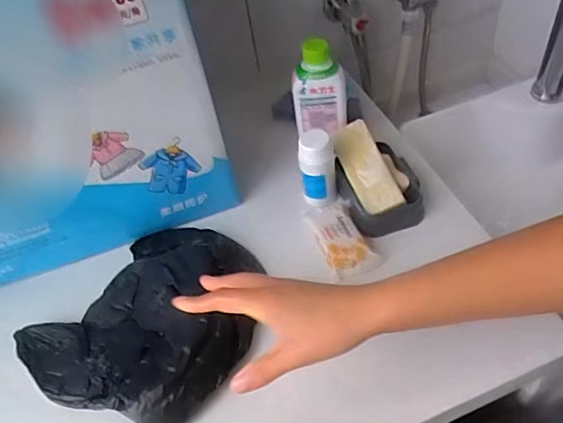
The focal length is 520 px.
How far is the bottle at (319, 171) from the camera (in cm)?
61.6
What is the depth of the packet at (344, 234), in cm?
59.7
